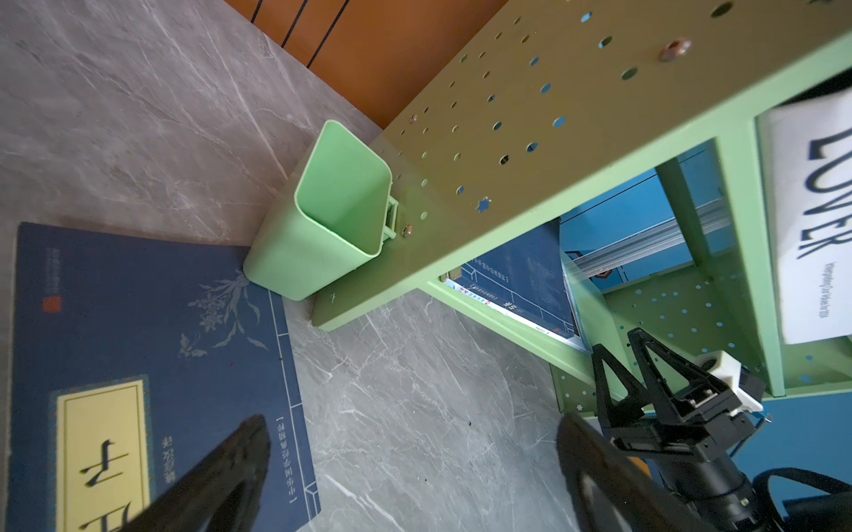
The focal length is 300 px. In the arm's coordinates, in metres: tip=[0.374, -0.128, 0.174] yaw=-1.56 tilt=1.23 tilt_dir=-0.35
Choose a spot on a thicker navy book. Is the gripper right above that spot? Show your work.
Thicker navy book: at (152, 342)
Where the gripper would land: (228, 463)
Error right in the image ≈ -0.062 m
Error up in the image ≈ 0.053 m
Image right, in the arm's axes = (cos(yaw), sin(yaw)) = (cos(-1.56), sin(-1.56)) = (0.011, -1.000)
Image up, in the arm's axes = (-sin(yaw), cos(yaw)) = (1.000, 0.011)
Move = error right × image right + error up × image up = -0.062 × (0.011, -1.000) + 0.053 × (1.000, 0.011) = (0.052, 0.063) m
Goal = tip + move = (0.374, -0.128) + (0.052, 0.063) = (0.426, -0.065) m
Length of the move = √(0.052² + 0.063²) = 0.082 m
Lined up (within 0.02 m)? 0.082 ≥ 0.02, so no
